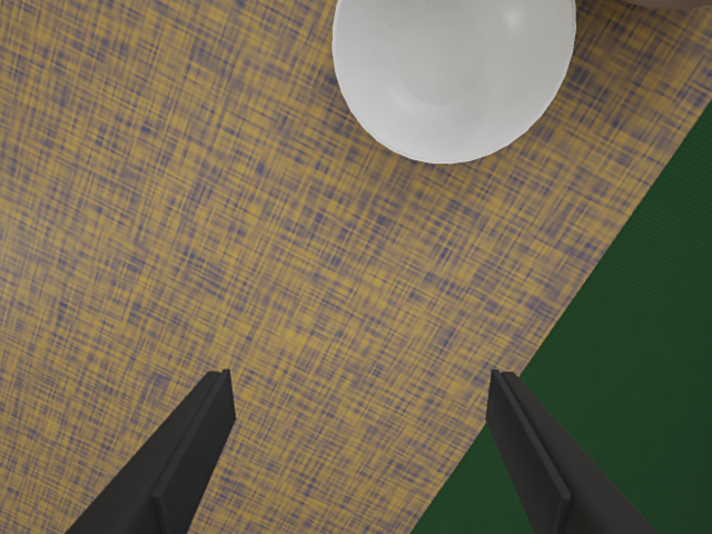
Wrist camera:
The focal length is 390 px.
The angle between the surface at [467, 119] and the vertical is 50°.
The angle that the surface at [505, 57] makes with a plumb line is 53°.
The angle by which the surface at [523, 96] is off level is 55°.
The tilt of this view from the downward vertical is 15°.
